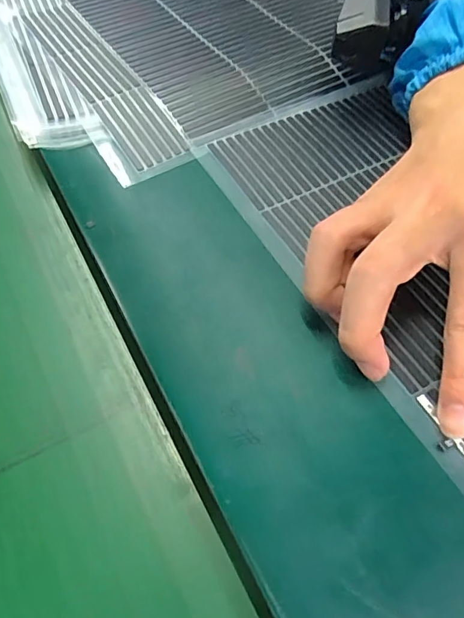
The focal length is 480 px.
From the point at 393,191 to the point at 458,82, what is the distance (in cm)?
8.6

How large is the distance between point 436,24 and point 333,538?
27.0 centimetres

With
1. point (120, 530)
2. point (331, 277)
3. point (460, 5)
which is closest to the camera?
point (120, 530)

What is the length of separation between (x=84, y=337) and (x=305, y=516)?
0.432 feet

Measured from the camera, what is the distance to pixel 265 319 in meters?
0.231

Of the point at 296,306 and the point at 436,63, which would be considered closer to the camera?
the point at 296,306

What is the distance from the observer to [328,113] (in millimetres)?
323

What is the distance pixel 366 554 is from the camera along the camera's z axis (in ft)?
0.577

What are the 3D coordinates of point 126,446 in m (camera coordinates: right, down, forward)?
(-0.047, 0.060, 0.207)

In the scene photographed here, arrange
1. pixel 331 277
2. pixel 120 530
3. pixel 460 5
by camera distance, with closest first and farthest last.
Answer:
pixel 120 530 < pixel 331 277 < pixel 460 5

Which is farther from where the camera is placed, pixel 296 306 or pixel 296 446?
pixel 296 306

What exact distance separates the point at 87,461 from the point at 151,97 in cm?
23.0

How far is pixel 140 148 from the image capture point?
0.935ft

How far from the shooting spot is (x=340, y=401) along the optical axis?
0.209 meters

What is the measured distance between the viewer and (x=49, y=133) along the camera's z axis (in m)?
0.285

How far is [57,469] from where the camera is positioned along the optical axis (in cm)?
19.8

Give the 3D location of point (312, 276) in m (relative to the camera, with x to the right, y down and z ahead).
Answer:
(0.036, -0.014, 0.216)

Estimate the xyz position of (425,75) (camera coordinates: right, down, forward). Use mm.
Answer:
(109, -132, 278)

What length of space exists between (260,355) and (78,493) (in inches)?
3.88

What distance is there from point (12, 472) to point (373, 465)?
5.91 inches

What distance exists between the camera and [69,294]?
248mm

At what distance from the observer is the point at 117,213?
0.260 meters

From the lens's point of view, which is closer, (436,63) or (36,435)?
(36,435)
